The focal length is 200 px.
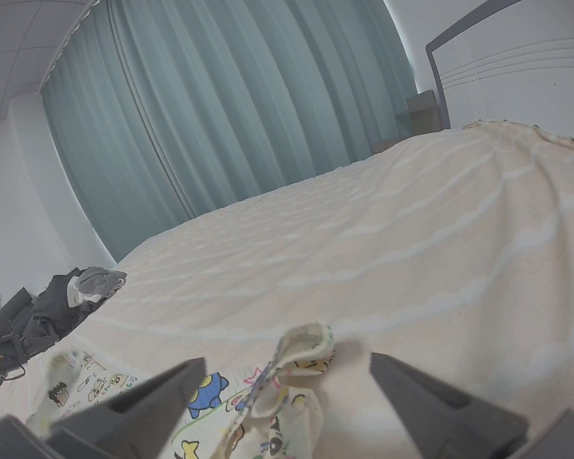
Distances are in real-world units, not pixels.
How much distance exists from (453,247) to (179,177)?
166.6 centimetres

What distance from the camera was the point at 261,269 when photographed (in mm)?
315

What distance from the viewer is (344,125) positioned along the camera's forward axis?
114.0 cm

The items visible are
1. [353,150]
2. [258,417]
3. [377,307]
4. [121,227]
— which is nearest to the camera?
[258,417]

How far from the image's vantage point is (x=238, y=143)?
1.260 m

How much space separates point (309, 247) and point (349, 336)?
18.0 cm

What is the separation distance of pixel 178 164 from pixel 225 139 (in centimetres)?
44.1

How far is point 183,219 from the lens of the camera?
1594 mm

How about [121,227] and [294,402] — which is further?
[121,227]

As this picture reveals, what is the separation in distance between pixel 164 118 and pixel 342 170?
1.318 meters

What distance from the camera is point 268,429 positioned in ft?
0.274

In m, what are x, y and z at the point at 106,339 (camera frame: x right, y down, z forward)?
(-0.369, 0.210, 0.280)

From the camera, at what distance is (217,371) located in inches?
5.98

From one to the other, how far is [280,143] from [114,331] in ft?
4.005

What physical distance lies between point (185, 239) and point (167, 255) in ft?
0.442

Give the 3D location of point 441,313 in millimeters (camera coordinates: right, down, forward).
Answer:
(115, 58, 118)

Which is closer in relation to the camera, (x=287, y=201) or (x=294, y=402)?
(x=294, y=402)

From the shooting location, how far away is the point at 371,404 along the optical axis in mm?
88

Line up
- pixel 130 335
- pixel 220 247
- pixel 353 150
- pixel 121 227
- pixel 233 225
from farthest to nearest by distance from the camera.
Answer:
pixel 121 227 → pixel 353 150 → pixel 233 225 → pixel 220 247 → pixel 130 335

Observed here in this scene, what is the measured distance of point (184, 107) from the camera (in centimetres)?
119.4

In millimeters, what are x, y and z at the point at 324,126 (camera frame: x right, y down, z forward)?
(219, -612, 1138)

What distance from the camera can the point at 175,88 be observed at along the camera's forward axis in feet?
3.731

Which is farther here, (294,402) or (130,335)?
(130,335)
